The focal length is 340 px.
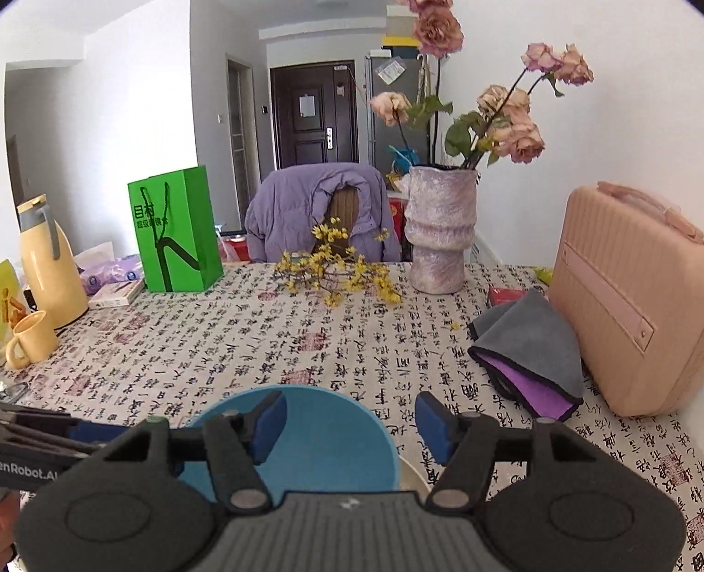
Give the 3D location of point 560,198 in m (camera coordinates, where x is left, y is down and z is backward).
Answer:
(-0.516, -0.230, -0.723)

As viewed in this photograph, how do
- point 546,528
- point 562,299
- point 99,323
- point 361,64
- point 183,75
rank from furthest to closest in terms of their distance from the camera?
point 361,64
point 183,75
point 99,323
point 562,299
point 546,528

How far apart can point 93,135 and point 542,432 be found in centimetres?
378.0

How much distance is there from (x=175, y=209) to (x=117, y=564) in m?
0.710

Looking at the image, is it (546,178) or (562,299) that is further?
(546,178)

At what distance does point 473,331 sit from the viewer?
0.493 metres

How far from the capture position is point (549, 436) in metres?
0.073

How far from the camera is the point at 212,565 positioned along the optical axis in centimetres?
3.4

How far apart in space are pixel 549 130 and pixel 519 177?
264mm

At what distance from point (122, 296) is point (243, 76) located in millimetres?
3865

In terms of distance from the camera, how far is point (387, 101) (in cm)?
55.1

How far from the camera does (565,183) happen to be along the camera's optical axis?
2.252 feet

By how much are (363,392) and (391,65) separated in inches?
116.80

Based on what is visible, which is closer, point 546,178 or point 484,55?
point 546,178

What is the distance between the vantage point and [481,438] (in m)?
0.074

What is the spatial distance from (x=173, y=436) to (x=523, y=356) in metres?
0.398

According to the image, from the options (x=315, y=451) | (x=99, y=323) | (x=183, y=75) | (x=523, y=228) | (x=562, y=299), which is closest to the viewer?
(x=315, y=451)

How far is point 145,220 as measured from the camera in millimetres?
643

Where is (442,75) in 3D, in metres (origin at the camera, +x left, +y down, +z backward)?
(-0.618, -1.465, -1.995)

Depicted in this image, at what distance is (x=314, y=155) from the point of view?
459.6cm

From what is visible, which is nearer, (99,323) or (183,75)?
(99,323)

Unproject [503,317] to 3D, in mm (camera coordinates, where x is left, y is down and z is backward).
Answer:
(-216, 42, -457)

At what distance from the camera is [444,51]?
36.0cm
